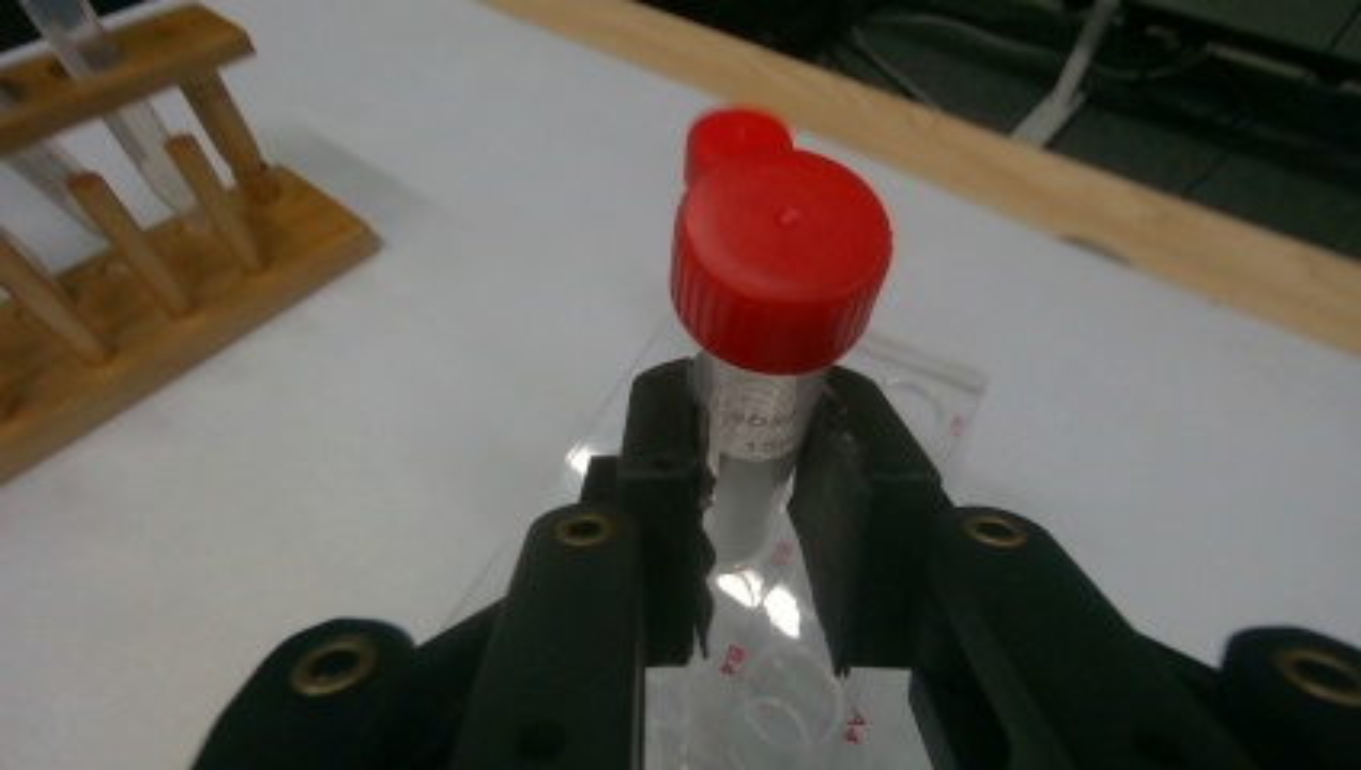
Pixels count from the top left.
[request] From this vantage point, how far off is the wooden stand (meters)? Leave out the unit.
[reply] 0.250
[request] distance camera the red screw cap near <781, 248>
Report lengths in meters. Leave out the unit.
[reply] 0.054
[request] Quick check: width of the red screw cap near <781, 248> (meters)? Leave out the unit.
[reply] 0.016
